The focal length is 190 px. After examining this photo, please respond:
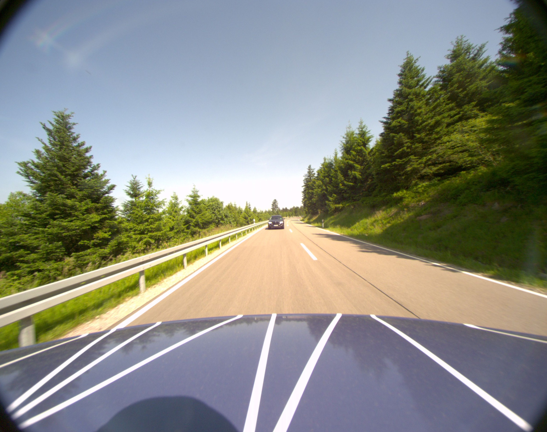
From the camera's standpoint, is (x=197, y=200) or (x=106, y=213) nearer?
(x=106, y=213)

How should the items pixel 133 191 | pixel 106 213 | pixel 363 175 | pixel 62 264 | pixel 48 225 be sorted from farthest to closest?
pixel 363 175
pixel 133 191
pixel 106 213
pixel 48 225
pixel 62 264

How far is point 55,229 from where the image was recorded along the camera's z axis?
9.51 meters

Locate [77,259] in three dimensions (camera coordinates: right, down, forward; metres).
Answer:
(-9.18, 1.92, 8.94)

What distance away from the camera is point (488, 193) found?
8.87 m

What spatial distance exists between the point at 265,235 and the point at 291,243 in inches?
237

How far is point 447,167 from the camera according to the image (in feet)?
49.0

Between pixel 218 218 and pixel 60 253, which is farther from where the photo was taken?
pixel 218 218

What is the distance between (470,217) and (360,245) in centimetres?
485

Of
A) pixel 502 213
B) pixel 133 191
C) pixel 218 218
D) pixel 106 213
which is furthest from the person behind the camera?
pixel 218 218

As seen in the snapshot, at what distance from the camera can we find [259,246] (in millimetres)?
10921

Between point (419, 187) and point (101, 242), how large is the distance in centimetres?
2147

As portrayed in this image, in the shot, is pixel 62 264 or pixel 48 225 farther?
pixel 48 225

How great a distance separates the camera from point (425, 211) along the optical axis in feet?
39.0

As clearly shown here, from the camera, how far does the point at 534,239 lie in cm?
605

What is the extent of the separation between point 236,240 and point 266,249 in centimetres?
497

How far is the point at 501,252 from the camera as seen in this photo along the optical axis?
6.41m

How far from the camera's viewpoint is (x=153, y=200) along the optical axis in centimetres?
1736

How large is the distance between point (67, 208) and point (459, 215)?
19.3 metres

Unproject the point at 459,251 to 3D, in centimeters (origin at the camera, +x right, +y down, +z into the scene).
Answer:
(735, 133, 763)

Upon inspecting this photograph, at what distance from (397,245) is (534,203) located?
5.25 metres

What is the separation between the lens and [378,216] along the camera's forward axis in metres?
16.7

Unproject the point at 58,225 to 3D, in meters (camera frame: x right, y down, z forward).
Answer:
(-9.92, 0.36, 8.85)
